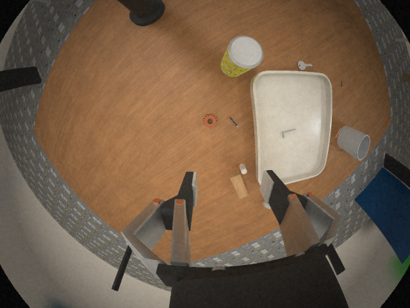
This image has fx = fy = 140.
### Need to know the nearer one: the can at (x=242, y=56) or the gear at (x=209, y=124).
The nearer one is the can.

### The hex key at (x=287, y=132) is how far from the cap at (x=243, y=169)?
That's roughly 15 cm.

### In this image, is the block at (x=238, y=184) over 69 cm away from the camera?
No.

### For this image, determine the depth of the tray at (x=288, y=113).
I'd estimate 32 cm.

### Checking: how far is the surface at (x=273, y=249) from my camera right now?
The camera is 173 cm from the surface at (x=273, y=249).

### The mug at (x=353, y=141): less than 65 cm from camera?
Yes.

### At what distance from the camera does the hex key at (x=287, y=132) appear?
Maybe 33 cm.

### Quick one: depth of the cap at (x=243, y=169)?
About 36 cm.

